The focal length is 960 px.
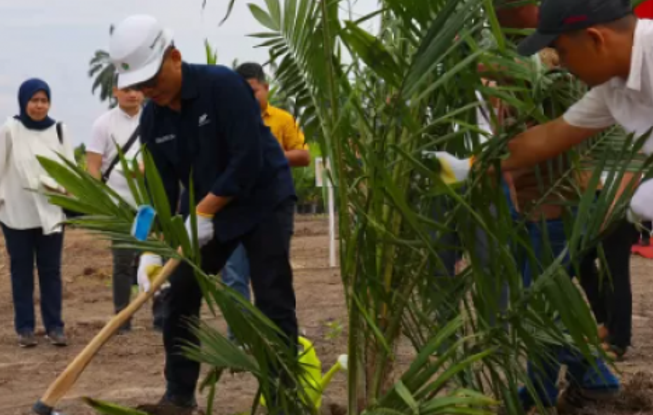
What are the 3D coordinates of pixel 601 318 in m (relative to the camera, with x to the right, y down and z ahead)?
(1.36, 0.55, 4.71)

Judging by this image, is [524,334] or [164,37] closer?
[524,334]

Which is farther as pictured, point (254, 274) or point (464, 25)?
point (254, 274)

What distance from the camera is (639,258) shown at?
10647mm

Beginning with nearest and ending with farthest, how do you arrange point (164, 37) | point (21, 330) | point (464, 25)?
point (464, 25) → point (164, 37) → point (21, 330)

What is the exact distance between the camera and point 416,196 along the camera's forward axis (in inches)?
105

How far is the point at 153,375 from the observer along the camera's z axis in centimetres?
523

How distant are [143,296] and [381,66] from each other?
1476 millimetres

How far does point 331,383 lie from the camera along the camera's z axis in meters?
4.85

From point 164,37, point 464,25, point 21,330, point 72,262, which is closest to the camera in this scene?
point 464,25

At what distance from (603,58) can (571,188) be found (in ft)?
2.29

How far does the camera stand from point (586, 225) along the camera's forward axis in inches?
99.3

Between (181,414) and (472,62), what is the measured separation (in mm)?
1821

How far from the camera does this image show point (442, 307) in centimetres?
273

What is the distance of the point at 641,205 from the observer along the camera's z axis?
2257mm

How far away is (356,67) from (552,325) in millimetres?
901

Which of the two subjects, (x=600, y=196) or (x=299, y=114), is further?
(x=299, y=114)

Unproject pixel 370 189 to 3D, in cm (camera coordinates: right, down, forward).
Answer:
(12, -5, 254)

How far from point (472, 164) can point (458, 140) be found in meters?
0.18

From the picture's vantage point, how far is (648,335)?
5.85m

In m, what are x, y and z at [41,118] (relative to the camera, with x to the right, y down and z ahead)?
(-1.83, -0.57, 6.24)

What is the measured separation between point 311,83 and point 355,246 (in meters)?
0.63

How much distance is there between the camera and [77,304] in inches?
335
